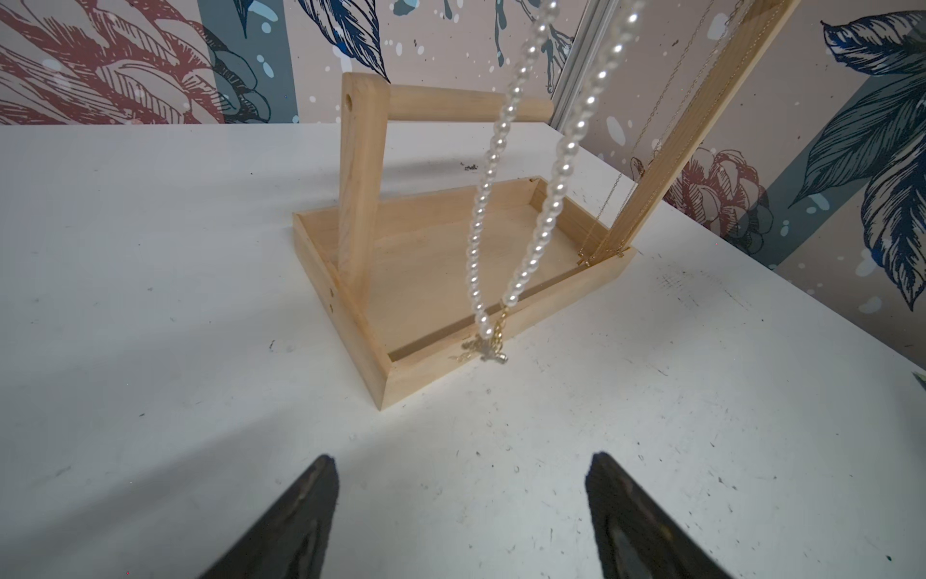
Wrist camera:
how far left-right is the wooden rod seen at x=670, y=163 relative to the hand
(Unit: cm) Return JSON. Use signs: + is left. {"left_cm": -18.5}
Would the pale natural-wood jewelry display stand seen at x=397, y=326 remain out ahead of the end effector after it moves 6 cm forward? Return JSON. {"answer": true}
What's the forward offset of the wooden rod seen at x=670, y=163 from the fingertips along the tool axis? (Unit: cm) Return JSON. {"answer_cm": 23.7}
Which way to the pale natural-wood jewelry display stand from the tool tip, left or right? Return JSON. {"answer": "left"}
